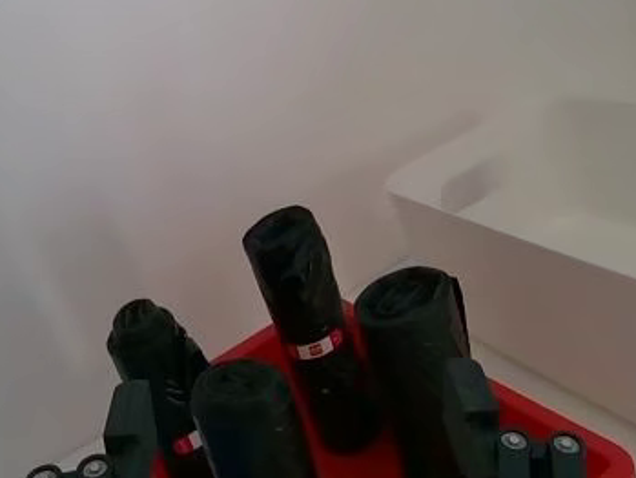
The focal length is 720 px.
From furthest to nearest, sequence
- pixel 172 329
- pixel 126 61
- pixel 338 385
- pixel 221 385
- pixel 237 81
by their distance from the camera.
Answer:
1. pixel 237 81
2. pixel 126 61
3. pixel 338 385
4. pixel 172 329
5. pixel 221 385

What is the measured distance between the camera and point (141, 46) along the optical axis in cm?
48.4

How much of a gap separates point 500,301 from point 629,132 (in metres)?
0.189

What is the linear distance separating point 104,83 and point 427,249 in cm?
25.4

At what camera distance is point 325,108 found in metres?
0.579

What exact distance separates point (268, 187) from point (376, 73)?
0.439 ft

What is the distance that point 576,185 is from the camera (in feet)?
2.031

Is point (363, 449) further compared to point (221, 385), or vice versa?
point (363, 449)

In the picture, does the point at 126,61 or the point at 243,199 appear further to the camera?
the point at 243,199

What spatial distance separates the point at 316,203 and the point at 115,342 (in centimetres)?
27.5

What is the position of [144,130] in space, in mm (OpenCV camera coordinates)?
(-124, -77, 503)

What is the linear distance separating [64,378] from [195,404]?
271 millimetres

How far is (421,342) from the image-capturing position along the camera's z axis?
311 mm

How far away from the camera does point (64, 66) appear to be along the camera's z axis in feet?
1.509

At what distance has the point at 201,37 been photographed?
0.506 m

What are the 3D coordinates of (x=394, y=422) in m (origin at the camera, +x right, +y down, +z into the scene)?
(0.034, 0.081, 0.336)

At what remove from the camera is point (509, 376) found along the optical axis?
1.625 ft

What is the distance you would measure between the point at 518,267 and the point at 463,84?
0.871 feet

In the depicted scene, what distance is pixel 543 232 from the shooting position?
2.042 ft

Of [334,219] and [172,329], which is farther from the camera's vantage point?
[334,219]

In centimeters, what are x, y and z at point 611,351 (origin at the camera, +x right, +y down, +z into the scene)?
(15.9, 6.0, 41.0)

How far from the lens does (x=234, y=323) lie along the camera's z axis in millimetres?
588

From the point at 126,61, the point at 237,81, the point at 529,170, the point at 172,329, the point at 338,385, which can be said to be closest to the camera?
the point at 172,329
